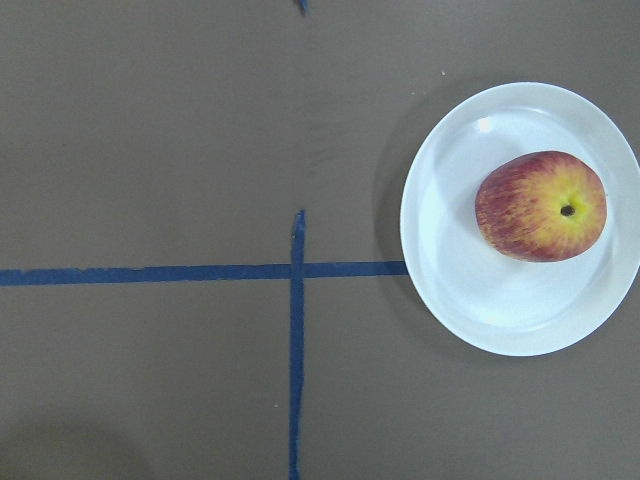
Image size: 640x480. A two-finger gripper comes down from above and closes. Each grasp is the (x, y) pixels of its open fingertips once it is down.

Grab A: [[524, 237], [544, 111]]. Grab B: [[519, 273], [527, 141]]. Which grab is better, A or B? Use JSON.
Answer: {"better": "B", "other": "finger_hits_object"}

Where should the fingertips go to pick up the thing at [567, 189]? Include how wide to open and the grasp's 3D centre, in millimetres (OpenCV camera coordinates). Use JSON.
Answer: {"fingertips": [[527, 140], [537, 275]], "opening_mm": 90, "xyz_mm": [142, -23, 311]}

